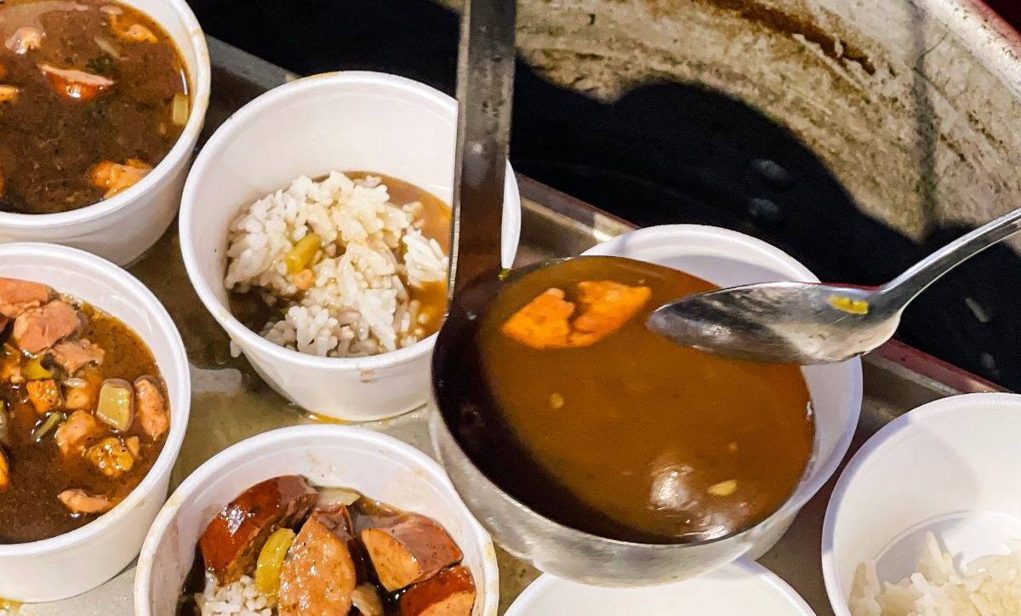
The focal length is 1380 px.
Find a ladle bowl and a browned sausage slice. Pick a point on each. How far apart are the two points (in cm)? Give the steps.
Ladle bowl: pixel (583, 546), depth: about 29.9 cm
Browned sausage slice: pixel (253, 524), depth: about 38.1 cm
Offset across the image: about 8.7 cm
Depth offset = 38.1 - 29.9 = 8.2 cm
Total distance = sqrt(offset across the image^2 + depth offset^2) = sqrt(8.7^2 + 8.2^2) = 12.0 cm
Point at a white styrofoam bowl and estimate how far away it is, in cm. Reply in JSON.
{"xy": [312, 151], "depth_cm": 43.4}
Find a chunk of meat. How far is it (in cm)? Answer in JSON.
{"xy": [584, 326], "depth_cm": 33.2}
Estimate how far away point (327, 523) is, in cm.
38.7
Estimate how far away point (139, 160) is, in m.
0.428
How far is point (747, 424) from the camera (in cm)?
32.3
